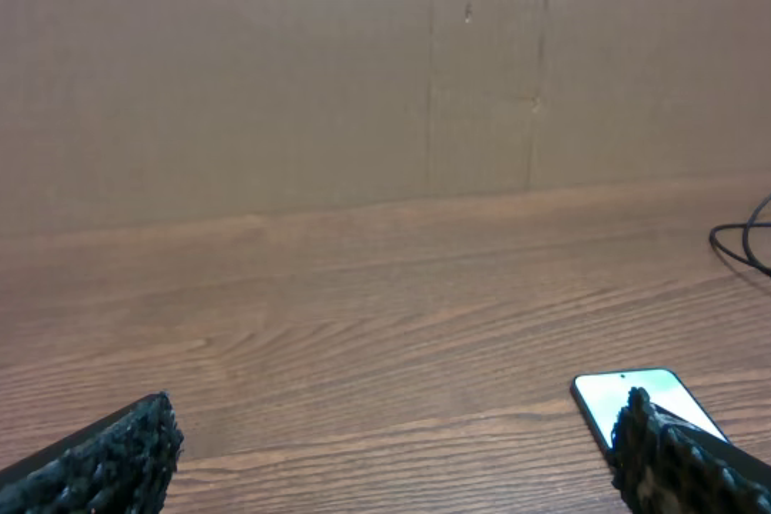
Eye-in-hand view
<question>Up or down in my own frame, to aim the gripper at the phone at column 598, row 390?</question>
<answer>down</answer>
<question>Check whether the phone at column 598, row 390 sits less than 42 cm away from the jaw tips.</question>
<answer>yes</answer>
